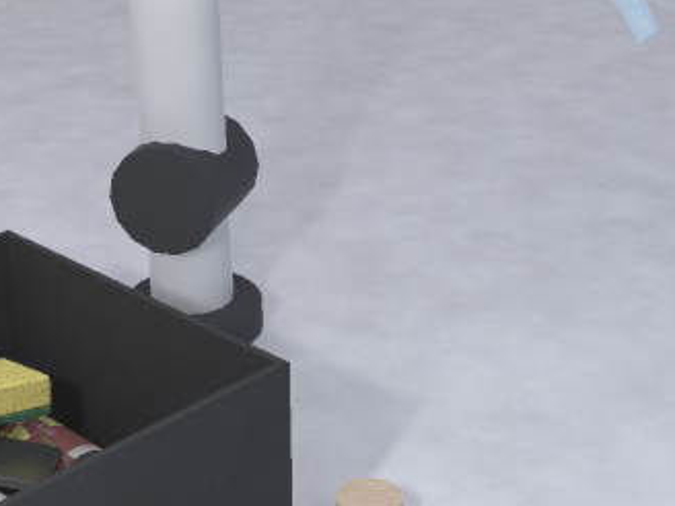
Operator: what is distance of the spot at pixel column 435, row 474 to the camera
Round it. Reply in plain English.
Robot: I'd estimate 1.1 m.
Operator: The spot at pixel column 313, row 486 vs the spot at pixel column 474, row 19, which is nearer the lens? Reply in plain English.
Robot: Looks like the spot at pixel column 313, row 486.
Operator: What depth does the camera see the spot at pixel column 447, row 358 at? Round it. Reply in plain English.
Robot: Somewhere near 1.2 m.
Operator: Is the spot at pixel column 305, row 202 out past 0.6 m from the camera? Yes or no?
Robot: Yes
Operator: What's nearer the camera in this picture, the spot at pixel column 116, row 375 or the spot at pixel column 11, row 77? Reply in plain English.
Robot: It's the spot at pixel column 116, row 375.
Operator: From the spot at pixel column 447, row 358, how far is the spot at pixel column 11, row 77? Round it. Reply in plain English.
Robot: Roughly 1.0 m in a straight line.
